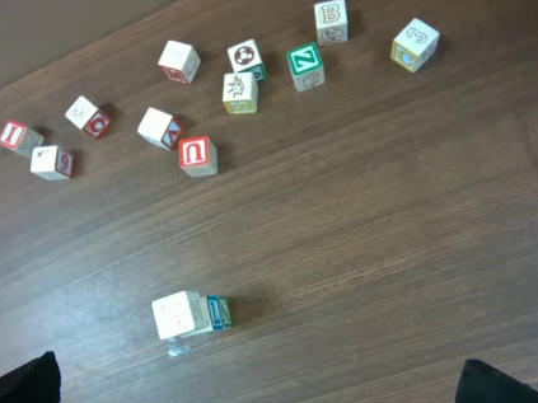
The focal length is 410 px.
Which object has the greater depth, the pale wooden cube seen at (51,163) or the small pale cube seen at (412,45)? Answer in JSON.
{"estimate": "pale wooden cube"}

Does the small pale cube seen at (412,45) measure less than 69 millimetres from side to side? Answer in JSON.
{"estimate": true}

